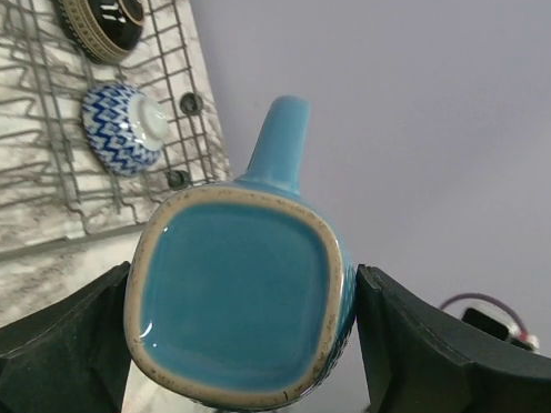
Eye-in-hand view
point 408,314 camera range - 10 cm
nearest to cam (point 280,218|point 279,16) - point 280,218
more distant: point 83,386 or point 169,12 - point 169,12
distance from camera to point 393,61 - 77 cm
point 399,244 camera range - 79 cm
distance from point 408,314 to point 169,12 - 79 cm
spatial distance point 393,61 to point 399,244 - 32 cm
